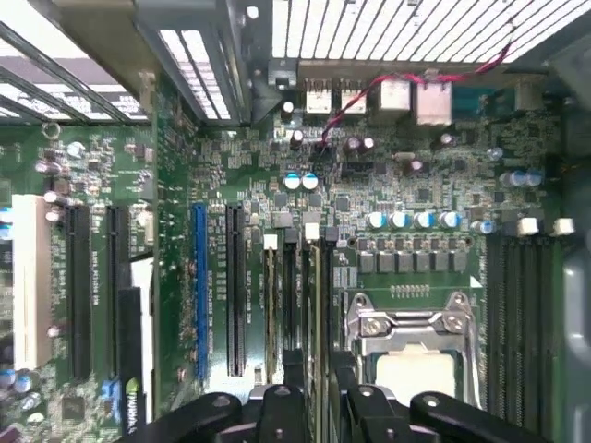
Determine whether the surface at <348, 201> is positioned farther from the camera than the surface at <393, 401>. yep
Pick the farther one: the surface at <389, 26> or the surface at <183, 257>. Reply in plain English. Of the surface at <389, 26> and the surface at <183, 257>, the more remote from the camera is the surface at <183, 257>.
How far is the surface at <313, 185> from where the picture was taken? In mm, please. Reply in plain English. Relative to the camera, the surface at <313, 185> sits at a depth of 191 millimeters.
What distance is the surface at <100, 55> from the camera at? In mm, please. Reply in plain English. The depth of the surface at <100, 55> is 114 millimeters.
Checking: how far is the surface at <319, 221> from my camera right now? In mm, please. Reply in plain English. Relative to the camera, the surface at <319, 221> sits at a depth of 196 millimeters.
